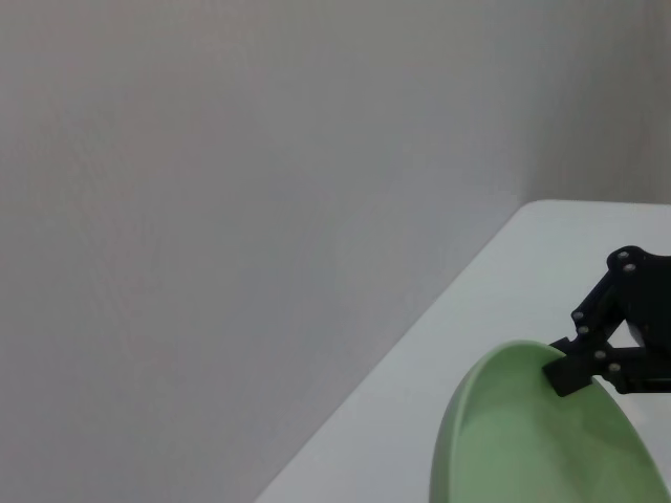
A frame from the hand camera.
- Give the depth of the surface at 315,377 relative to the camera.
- 0.542 meters
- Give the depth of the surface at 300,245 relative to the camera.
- 0.507 meters
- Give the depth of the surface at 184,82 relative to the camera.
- 0.419 meters
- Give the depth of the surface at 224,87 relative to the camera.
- 0.439 meters
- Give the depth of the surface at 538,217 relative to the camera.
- 0.715 meters
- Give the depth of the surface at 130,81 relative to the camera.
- 0.395 meters
